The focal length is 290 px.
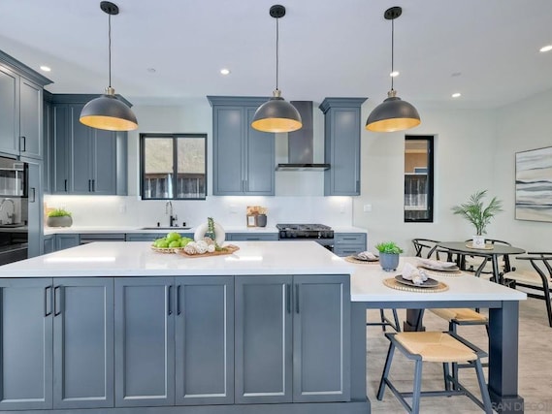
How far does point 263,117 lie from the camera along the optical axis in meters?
2.09

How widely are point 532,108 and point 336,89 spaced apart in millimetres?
2800

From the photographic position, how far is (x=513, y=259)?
15.1 feet

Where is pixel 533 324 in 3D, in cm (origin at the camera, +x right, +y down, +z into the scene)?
(276, 126, 329)

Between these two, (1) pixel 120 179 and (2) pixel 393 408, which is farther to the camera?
(1) pixel 120 179

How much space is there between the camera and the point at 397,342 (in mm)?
1752

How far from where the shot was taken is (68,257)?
5.97ft

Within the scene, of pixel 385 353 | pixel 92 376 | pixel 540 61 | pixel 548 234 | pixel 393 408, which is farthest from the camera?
pixel 548 234

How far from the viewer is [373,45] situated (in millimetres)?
2819

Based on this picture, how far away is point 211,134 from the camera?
14.8 feet

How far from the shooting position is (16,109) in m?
3.01

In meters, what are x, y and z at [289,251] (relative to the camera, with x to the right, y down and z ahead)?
(0.10, 0.33, 2.17)

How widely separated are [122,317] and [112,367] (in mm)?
295

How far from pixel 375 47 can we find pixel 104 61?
9.16 ft

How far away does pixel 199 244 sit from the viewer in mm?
1944

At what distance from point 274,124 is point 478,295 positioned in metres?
1.85

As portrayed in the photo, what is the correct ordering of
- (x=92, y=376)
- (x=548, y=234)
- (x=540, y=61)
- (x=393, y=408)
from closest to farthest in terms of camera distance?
(x=92, y=376) → (x=393, y=408) → (x=540, y=61) → (x=548, y=234)

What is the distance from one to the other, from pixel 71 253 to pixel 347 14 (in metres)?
2.74

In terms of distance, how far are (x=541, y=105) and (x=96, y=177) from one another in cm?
619

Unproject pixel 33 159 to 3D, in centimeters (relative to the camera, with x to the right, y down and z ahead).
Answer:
(-279, -55, 324)

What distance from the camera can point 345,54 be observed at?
3.00 m

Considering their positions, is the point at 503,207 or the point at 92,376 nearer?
the point at 92,376

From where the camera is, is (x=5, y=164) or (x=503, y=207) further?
(x=503, y=207)
